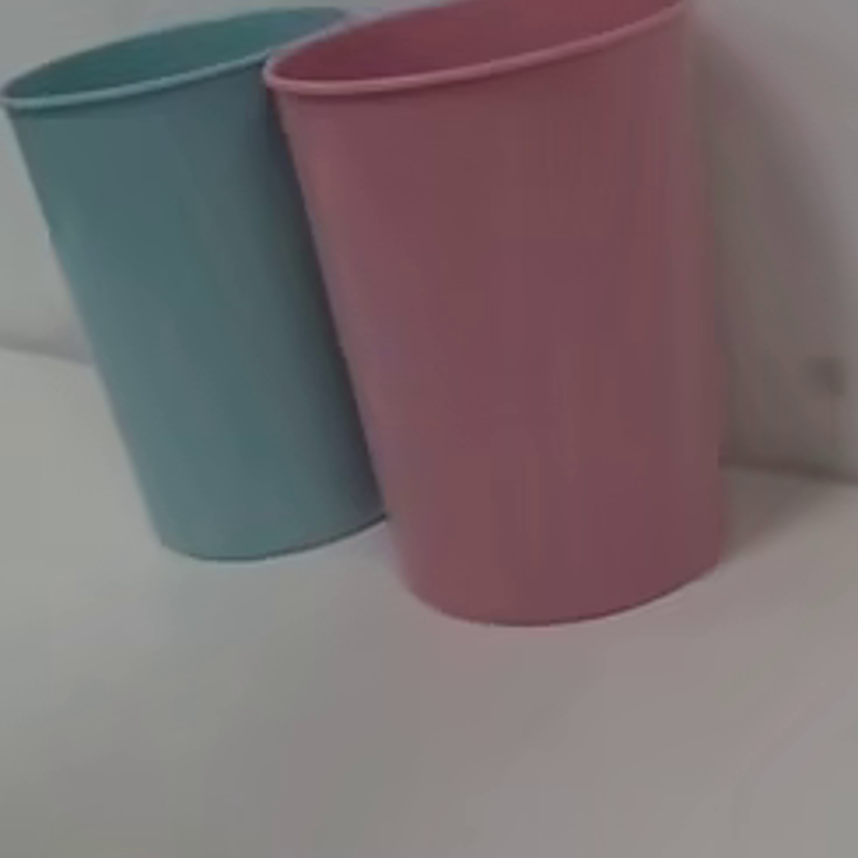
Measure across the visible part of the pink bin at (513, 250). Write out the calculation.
True span ≈ 14.2 cm
Edges: (341, 335), (708, 279)
Span in pixels = √((708 − 341)² + (335 − 279)²) = 371 px
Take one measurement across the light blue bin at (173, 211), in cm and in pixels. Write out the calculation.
True span ≈ 26.4 cm
Edges: (163, 34), (285, 549)
Span in pixels = √((285 − 163)² + (549 − 34)²) = 529 px
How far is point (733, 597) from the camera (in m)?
0.553
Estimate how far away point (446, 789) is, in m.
0.485
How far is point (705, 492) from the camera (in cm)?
56.2
